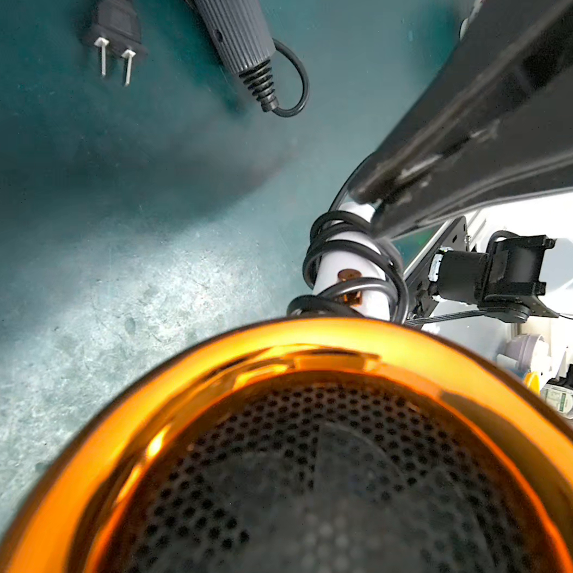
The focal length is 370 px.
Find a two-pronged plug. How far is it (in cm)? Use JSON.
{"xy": [115, 32], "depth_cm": 18.6}
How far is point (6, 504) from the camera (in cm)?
18.4
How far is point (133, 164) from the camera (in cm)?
20.5
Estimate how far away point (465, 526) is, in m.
0.061
